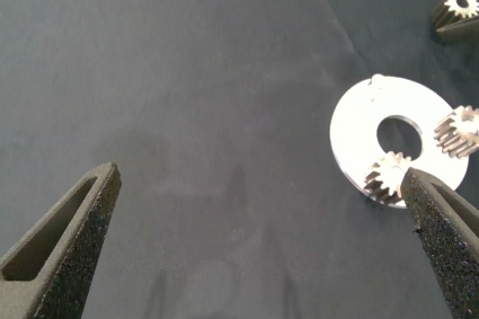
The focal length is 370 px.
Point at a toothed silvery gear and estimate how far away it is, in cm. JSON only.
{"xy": [462, 131], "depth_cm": 20.6}
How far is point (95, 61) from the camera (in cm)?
35.2
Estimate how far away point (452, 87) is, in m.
0.387
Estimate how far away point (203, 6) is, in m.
0.387
